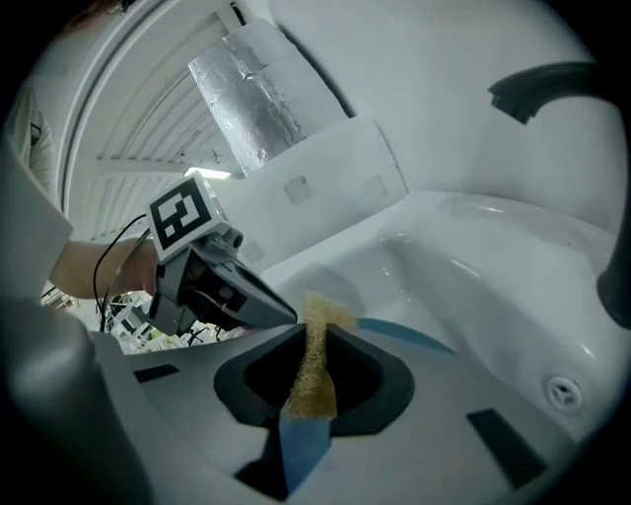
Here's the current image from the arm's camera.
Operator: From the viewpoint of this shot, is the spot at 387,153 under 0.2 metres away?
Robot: no
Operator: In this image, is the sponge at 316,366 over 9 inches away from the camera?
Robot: no
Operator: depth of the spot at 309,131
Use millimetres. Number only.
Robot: 359
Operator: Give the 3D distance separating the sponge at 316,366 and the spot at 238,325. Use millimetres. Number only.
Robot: 90
